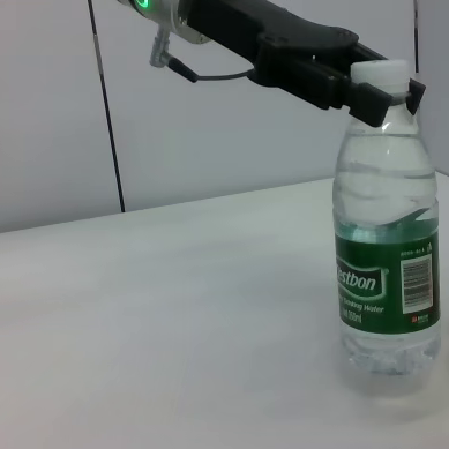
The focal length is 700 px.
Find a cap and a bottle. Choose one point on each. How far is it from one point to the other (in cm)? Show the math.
Cap: pixel (388, 75), depth ≈ 39.1 cm
Bottle: pixel (386, 207), depth ≈ 40.2 cm
Offset across the image ≈ 7.4 cm
Depth offset = 40.2 - 39.1 = 1.1 cm
Straight-line distance = √(offset across the image² + depth offset²) = √(7.4² + 1.1²) = 7.5 cm
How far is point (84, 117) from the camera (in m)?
0.81
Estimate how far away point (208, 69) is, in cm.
83.8
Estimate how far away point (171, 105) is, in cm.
83.6
